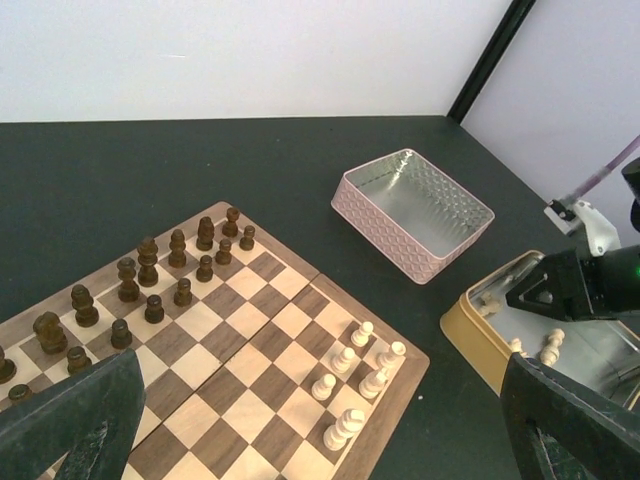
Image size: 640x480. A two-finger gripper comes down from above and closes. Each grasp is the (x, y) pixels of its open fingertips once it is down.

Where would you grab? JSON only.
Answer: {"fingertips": [[321, 370], [361, 358]]}

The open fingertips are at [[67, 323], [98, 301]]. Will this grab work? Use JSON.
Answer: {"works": true}

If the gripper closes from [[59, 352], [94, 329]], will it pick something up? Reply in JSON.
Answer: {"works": false, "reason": "misses"}

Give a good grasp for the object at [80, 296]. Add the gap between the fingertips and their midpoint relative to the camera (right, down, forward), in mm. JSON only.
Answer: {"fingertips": [[55, 302], [113, 324]], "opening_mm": 48, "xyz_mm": [-187, 56, 307]}

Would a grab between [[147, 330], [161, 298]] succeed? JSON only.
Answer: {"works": true}

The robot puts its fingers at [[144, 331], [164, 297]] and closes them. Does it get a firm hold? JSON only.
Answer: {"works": true}

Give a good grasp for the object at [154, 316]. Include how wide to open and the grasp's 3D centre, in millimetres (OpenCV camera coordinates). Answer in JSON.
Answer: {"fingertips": [[135, 310], [172, 316]], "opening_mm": 30, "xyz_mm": [-141, 59, 329]}

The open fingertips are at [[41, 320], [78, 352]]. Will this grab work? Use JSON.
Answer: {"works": true}

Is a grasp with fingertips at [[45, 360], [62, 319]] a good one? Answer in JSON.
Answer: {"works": true}

